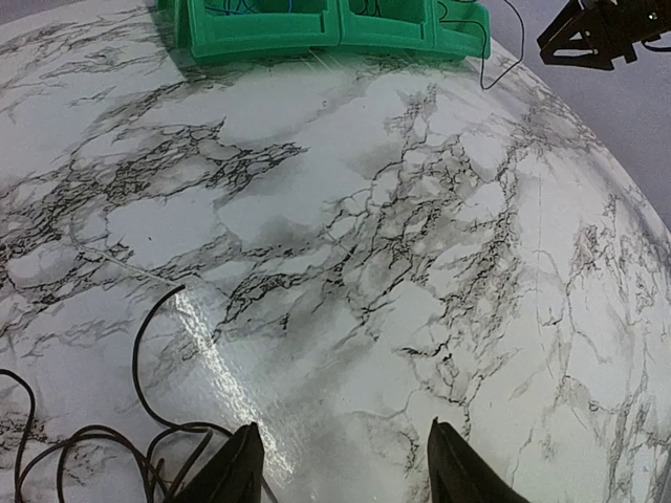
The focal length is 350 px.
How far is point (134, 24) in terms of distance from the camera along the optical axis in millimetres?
237

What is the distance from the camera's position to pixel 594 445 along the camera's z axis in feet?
0.57

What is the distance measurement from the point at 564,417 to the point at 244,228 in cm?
22.0

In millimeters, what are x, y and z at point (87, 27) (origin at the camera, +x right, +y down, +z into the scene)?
(-235, -213, 219)

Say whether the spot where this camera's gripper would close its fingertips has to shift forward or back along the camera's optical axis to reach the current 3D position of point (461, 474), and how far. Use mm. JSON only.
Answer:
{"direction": "back", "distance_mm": 28}

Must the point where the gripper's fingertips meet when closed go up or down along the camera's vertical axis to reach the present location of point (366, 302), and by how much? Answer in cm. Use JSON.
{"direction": "up", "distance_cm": 3.2}

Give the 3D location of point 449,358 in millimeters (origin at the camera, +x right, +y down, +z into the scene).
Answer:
(55, 52, 173)

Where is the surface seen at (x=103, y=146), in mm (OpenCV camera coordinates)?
(-140, -66, 168)

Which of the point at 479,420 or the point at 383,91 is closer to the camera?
the point at 479,420

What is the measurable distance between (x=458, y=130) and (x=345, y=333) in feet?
0.73

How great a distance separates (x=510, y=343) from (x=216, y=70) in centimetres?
27.7

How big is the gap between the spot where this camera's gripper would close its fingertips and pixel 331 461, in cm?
4.9

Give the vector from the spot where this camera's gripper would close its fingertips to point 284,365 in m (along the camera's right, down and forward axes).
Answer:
(-0.026, -0.008, 0.053)

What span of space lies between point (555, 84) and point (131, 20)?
672 mm

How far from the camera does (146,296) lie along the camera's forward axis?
0.457ft

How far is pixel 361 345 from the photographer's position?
162 mm

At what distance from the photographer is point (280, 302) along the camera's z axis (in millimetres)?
160

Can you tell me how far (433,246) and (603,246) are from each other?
0.741 ft

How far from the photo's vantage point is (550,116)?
421 mm

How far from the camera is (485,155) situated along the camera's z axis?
28.6 centimetres

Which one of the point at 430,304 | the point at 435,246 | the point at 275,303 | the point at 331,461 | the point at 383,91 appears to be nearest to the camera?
the point at 331,461

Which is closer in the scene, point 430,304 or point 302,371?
point 302,371

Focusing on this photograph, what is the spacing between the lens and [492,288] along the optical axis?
208 millimetres

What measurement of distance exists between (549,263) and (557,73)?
1.671 feet

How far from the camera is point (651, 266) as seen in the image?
0.33 meters

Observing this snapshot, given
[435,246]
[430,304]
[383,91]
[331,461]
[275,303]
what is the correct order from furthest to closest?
1. [383,91]
2. [435,246]
3. [430,304]
4. [275,303]
5. [331,461]

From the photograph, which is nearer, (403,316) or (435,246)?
(403,316)
